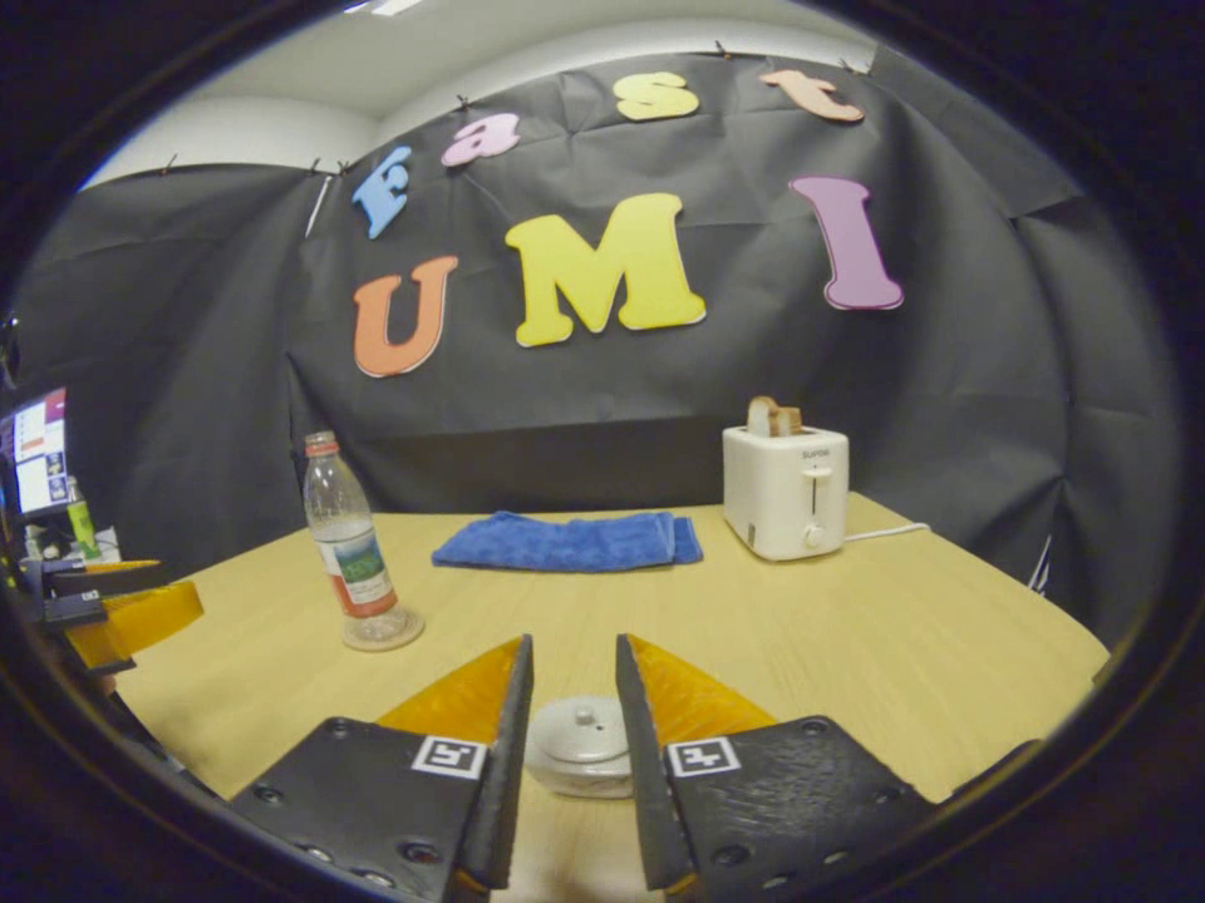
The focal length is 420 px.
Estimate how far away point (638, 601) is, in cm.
40.5
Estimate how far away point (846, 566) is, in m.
0.392
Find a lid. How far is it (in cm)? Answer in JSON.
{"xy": [580, 739], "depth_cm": 15.3}
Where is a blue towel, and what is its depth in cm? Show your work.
Position in the image: (569, 543)
Edge pixels: (446, 542), (698, 542)
Size in the image = 698 - 446 = 252 px
Physical size ≈ 34.8 cm
Distance = focal length * physical size / size in the image = 420 * 34.8 / 252 = 58.0 cm
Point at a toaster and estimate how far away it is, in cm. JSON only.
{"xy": [782, 488], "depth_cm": 41.5}
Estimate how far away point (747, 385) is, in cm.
58.7
